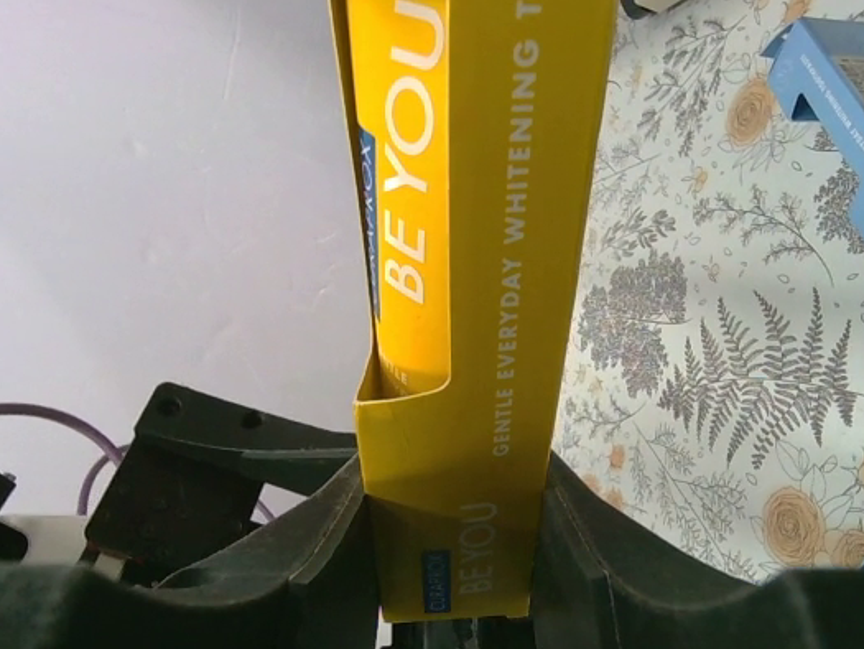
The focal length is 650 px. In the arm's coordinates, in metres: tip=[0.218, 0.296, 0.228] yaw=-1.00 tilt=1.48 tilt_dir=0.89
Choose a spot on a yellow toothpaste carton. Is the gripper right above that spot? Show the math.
Yellow toothpaste carton: pixel (473, 76)
Going straight down, the gripper lands: right of the image
Offset right in the image ≈ 0.091 m (as if seen from straight overhead; perspective puts the point's pixel left of the landing spot)
Offset up in the image ≈ 0.018 m
Image right, in the arm's axes = (cos(yaw), sin(yaw)) = (cos(-1.00), sin(-1.00)) = (0.540, -0.841)
Image up, in the arm's axes = (-sin(yaw), cos(yaw)) = (0.841, 0.540)
Move = offset right * image right + offset up * image up = 0.091 * (0.540, -0.841) + 0.018 * (0.841, 0.540) = (0.064, -0.067) m
New position = tip + move = (0.218, 0.296) + (0.064, -0.067) = (0.282, 0.229) m
Length of the move = sqrt(0.064^2 + (-0.067)^2) = 0.093 m
Lined up (within 0.02 m)? 0.093 >= 0.02, so no
